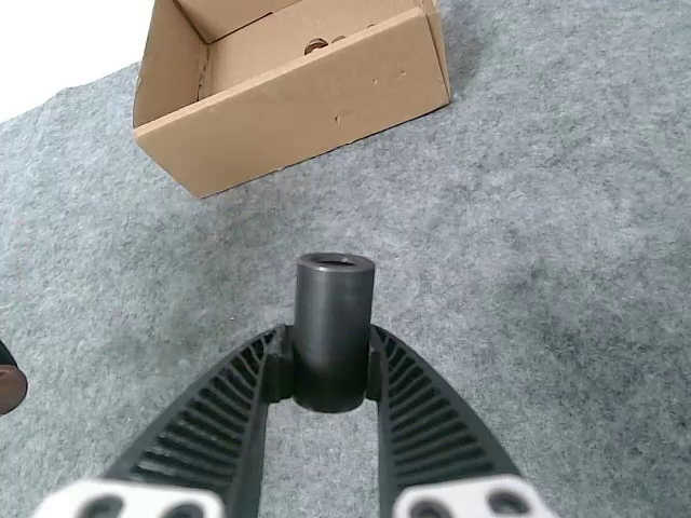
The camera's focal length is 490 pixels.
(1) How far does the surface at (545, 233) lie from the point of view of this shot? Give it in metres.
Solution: Looks like 0.242 m.
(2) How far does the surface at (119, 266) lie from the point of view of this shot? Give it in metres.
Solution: Looks like 0.343 m.
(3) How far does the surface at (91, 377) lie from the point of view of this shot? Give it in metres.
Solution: Looks like 0.303 m.
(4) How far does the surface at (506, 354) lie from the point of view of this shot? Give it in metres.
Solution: Looks like 0.221 m.
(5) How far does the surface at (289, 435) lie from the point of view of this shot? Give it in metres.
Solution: Looks like 0.239 m.
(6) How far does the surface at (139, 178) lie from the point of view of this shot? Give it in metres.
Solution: Looks like 0.383 m.
